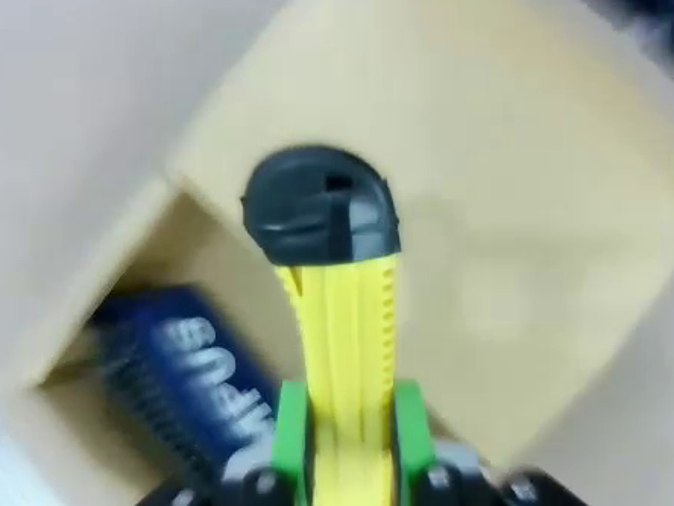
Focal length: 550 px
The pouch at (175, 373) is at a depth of 29.7cm.
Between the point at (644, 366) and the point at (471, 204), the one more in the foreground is the point at (471, 204).
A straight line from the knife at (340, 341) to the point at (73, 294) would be 24.8cm long.
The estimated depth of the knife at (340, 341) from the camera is 12.7cm.
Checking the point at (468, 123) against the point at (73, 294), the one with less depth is the point at (468, 123).
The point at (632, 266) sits 25.4cm from the camera.
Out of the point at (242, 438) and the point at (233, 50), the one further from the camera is the point at (233, 50).
